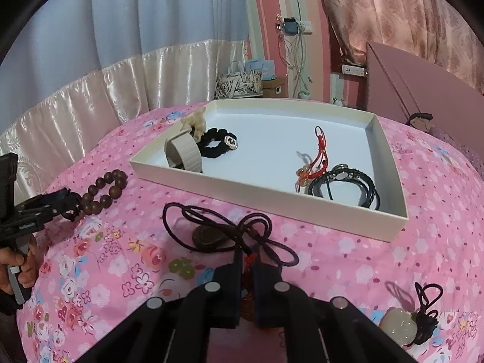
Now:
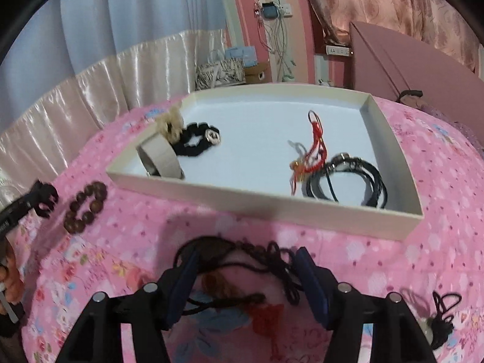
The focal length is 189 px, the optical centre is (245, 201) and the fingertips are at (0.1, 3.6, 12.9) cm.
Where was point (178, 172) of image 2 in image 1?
[199, 167]
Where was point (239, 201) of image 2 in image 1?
[250, 196]
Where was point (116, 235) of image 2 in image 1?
[134, 218]
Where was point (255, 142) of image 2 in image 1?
[268, 150]
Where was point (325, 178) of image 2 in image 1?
[325, 184]
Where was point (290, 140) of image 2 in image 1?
[298, 151]
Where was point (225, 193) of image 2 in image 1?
[240, 187]
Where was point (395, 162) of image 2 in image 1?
[390, 175]
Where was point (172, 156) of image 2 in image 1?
[197, 152]
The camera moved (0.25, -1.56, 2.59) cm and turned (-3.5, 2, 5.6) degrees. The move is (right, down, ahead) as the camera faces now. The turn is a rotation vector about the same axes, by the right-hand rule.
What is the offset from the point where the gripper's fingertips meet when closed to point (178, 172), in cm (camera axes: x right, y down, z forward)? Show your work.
In image 1: (199, 167)
Lens distortion: small
Without the rotation = (199, 167) rotated by (3.5, -2, -5.6) degrees = (188, 160)
Disparity in y = 160 - 172 = -12 px
Pixels from centre = 160 - 201 = -41 px
Depth = (focal length * move down - pixels from centre * move ahead) / disparity = (189 * (-1.56) - (-41) * 2.59) / (-12) = (-294.84 - (-106.19)) / (-12) = -188.65 / (-12) = 15.7 cm
Right of the camera: about -6.0 cm
Down from the camera: about -2.5 cm
From the fingertips = (right, down, depth) - fingertips = (-6.0, -2.5, 15.7) - (0.1, 3.6, 12.9) = (-6.1, -6.1, 2.8) cm
Between the fingers? no
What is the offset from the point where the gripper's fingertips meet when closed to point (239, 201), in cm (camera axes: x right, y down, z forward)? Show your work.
In image 1: (250, 196)
Lens distortion: small
Without the rotation = (250, 196) rotated by (3.5, -2, -5.6) degrees = (242, 184)
Disparity in y = 184 - 201 = -17 px
Pixels from centre = 184 - 201 = -17 px
Depth = (focal length * move down - pixels from centre * move ahead) / disparity = (189 * (-1.56) - (-17) * 2.59) / (-17) = (-294.84 - (-44.03)) / (-17) = -250.81 / (-17) = 14.8 cm
Right of the camera = (x - centre x) * depth / focal length = (239 - 245) * 14.8 / 189 = -0.5 cm
Down from the camera = (y - centre y) * depth / focal length = (201 - 201) * 14.8 / 189 = 0.0 cm
From the fingertips = (right, down, depth) - fingertips = (-0.5, 0.0, 14.8) - (0.1, 3.6, 12.9) = (-0.6, -3.6, 1.9) cm
Between the fingers? no
